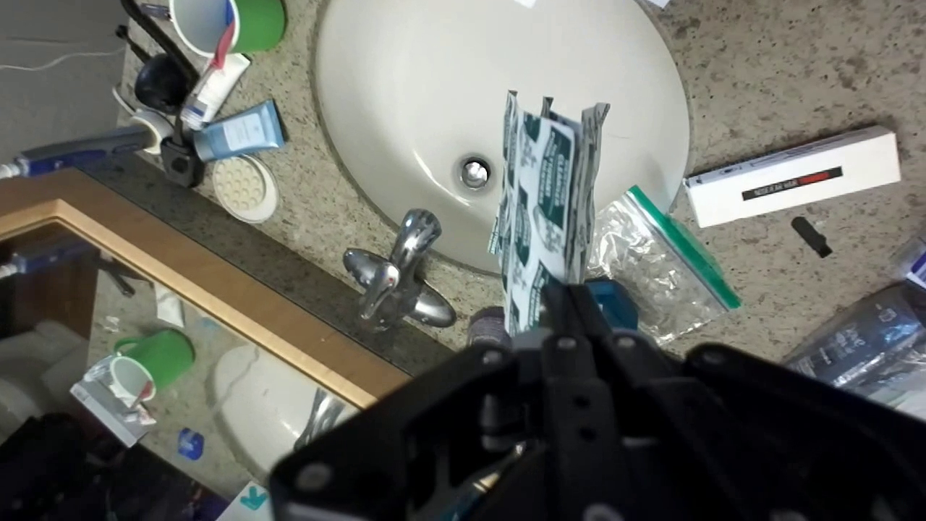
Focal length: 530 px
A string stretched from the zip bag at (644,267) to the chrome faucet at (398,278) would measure 25.9 centimeters.
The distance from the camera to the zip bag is 56.4 centimeters.
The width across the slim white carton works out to 5.0 centimeters.
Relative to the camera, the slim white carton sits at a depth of 45.1 centimeters.
